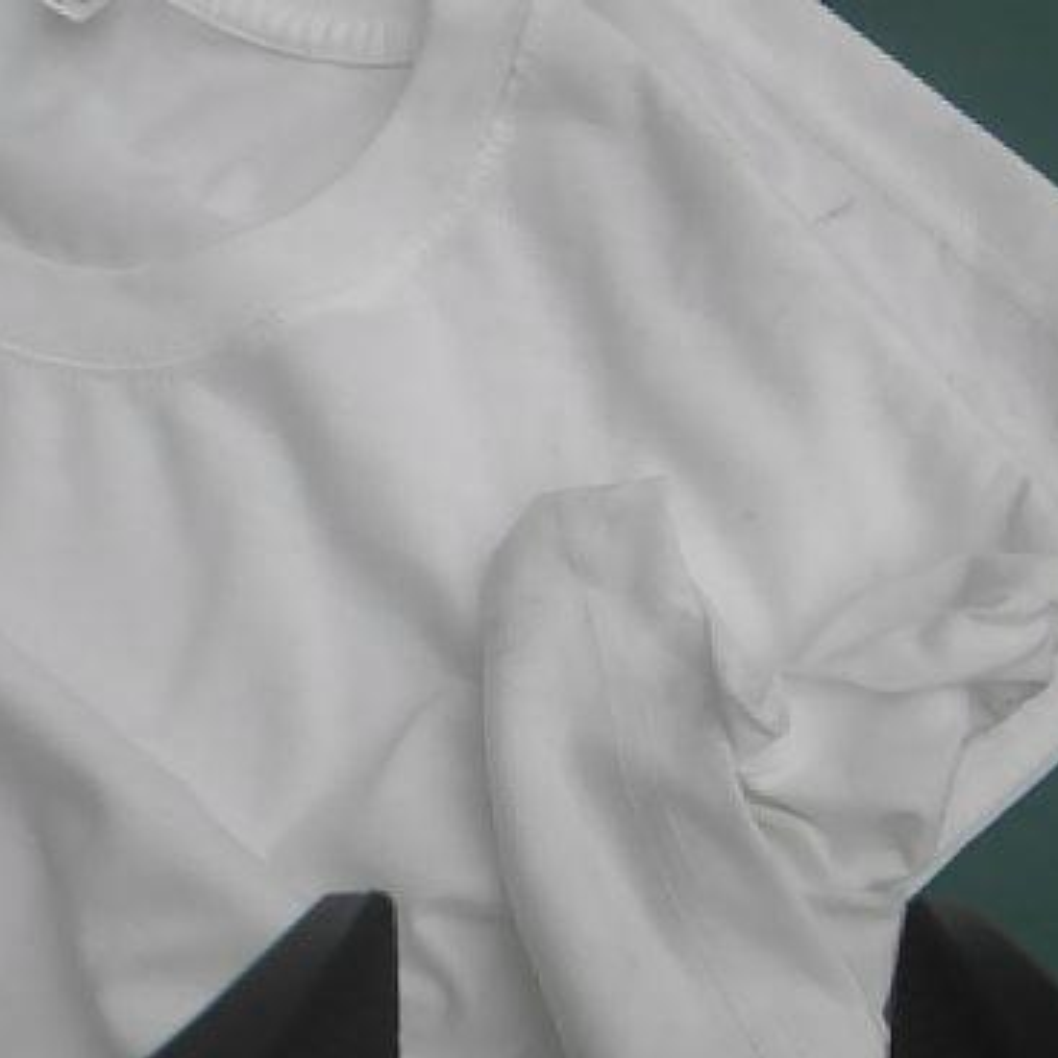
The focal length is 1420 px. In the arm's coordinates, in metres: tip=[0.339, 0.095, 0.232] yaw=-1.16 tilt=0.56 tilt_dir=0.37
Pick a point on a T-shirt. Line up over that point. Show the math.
T-shirt: at (554, 474)
Where the gripper would land: (610, 950)
Gap right in the image ≈ -0.013 m
Gap up in the image ≈ 0.092 m
Image right, in the arm's axes = (cos(yaw), sin(yaw)) = (cos(-1.16), sin(-1.16)) = (0.399, -0.917)
Image up, in the arm's axes = (-sin(yaw), cos(yaw)) = (0.917, 0.399)
Move = gap right * image right + gap up * image up = -0.013 * (0.399, -0.917) + 0.092 * (0.917, 0.399) = (0.079, 0.049) m
New position = tip + move = (0.339, 0.095) + (0.079, 0.049) = (0.418, 0.144) m
Distance to move = sqrt(0.079^2 + 0.049^2) = 0.093 m
Lined up before the move (within 0.02 m)? 0.093 >= 0.02, so no
